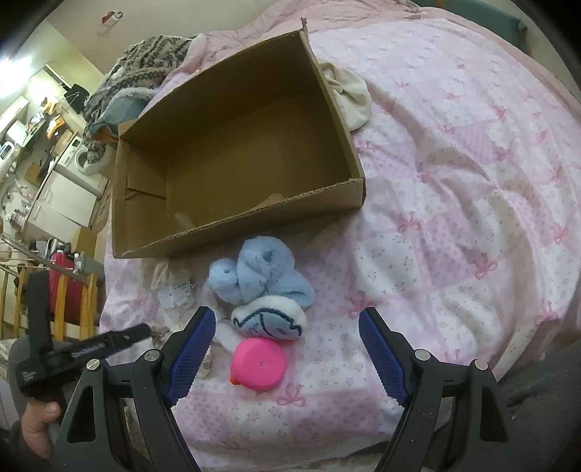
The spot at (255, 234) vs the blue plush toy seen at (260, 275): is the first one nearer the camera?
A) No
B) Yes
A) No
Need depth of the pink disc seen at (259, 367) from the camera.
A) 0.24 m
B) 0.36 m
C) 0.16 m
C) 0.16 m
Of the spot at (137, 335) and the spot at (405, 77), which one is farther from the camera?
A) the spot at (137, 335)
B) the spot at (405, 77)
B) the spot at (405, 77)
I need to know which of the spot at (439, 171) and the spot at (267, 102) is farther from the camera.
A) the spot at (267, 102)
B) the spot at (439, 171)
A) the spot at (267, 102)
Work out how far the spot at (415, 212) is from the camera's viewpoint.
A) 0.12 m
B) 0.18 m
B) 0.18 m
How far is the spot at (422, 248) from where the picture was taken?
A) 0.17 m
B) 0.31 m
A) 0.17 m
